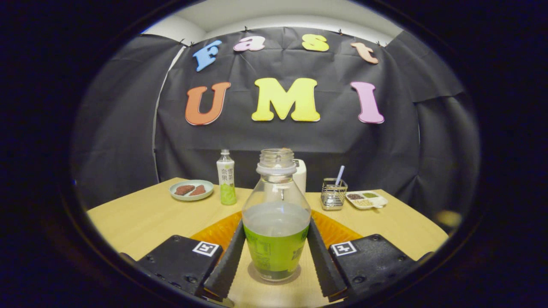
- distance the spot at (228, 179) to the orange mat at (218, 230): 37 centimetres
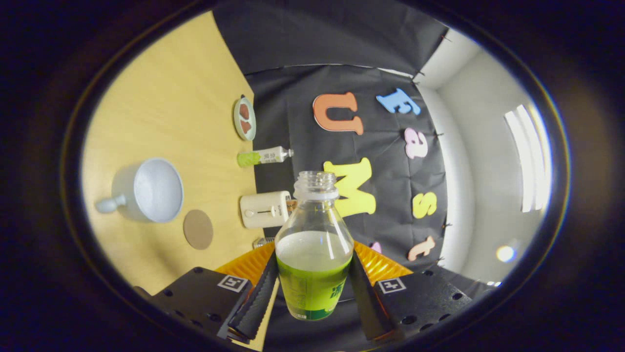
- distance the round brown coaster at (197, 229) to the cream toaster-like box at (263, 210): 24 centimetres
